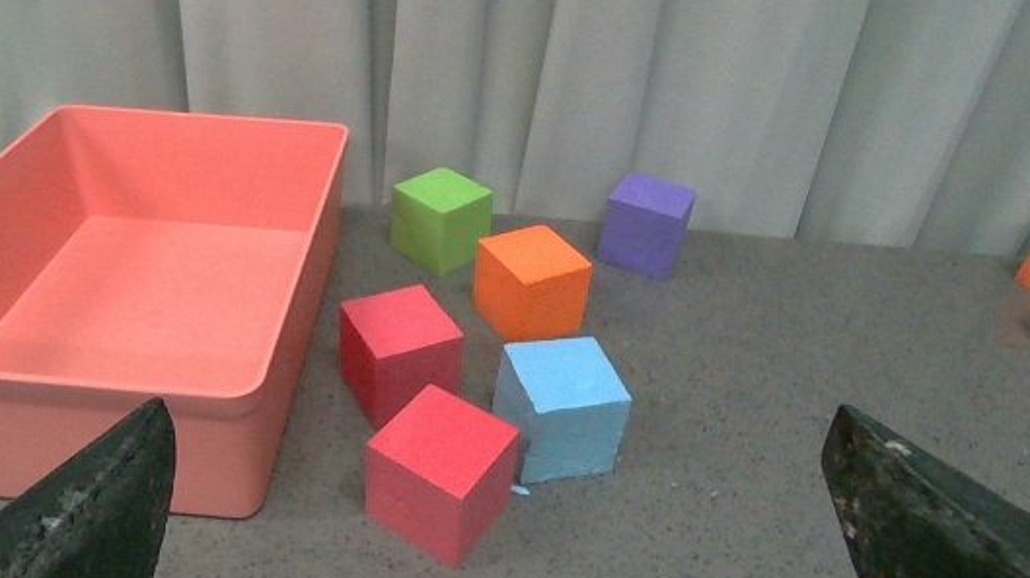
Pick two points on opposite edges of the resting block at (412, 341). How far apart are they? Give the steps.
Actual size ≈ 8.0 cm
Edge pixels: (344, 373), (452, 323)
Size in pixels = √((452 − 344)² + (373 − 323)²) = 119 px
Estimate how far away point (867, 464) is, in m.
0.091
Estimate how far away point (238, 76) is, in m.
0.700
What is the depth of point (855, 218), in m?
0.722
